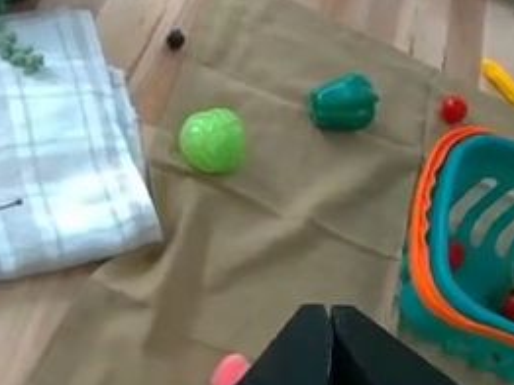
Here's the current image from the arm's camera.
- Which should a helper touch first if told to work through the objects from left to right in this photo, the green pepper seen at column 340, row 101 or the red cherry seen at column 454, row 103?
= the green pepper
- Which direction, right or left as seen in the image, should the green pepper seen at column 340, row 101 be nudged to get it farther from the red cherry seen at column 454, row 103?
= left
